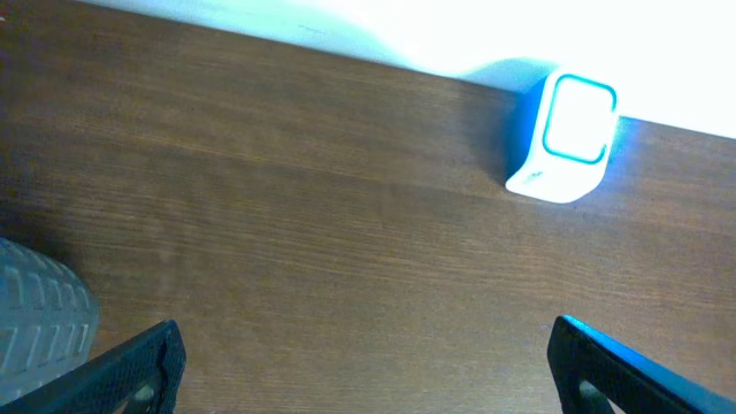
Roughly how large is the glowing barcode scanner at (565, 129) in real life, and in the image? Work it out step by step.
True size: about 13.8 cm
Edge pixels: (547, 200), (579, 75)
Apparent size = sqrt((579 - 547)^2 + (200 - 75)^2) = 129 px
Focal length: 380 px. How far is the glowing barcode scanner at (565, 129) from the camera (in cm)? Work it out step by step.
Distance = focal length * true size / apparent size = 380 * 13.8 / 129 = 40.7 cm
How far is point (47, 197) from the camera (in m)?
0.343
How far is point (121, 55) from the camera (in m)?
0.392
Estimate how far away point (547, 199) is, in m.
0.438
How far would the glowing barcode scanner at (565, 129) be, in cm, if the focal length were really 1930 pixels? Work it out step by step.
Distance = focal length * true size / apparent size = 1930 * 13.8 / 129 = 206.5 cm
